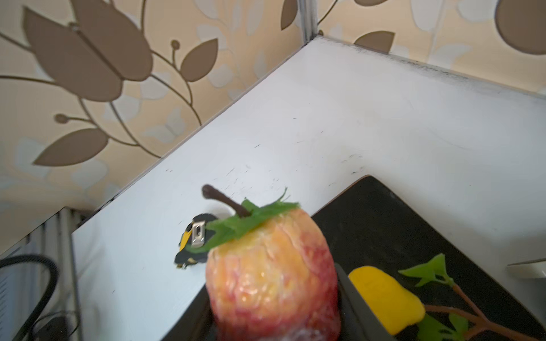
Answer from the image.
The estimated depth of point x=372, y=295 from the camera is 0.17 m.
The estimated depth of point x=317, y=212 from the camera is 0.26 m.
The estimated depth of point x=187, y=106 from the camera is 0.46 m.
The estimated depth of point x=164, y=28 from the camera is 0.36 m.
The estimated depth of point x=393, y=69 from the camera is 0.40 m.
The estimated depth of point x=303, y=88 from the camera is 0.43 m.
